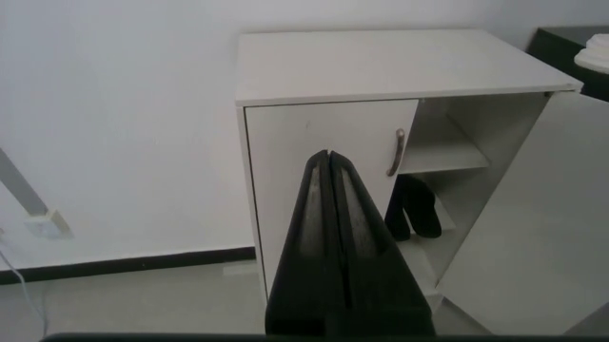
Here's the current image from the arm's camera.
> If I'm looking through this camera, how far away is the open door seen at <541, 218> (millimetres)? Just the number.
562
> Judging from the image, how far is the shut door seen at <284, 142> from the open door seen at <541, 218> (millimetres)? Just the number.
495
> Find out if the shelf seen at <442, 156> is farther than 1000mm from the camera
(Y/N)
N
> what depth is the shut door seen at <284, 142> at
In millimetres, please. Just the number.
419
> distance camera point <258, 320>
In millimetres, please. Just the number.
907
